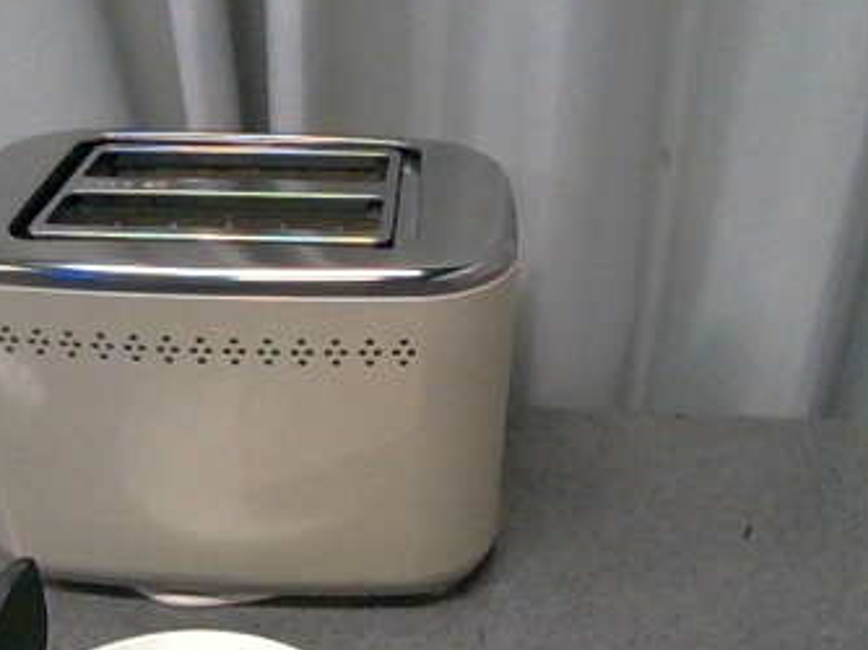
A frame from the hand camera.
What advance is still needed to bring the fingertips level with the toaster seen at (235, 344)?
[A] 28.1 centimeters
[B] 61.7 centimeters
A
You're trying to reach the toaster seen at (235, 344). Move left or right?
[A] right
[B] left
B
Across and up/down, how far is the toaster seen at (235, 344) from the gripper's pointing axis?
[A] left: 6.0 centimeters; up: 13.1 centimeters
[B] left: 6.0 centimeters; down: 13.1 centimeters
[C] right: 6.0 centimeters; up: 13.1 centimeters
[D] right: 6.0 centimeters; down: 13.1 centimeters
B
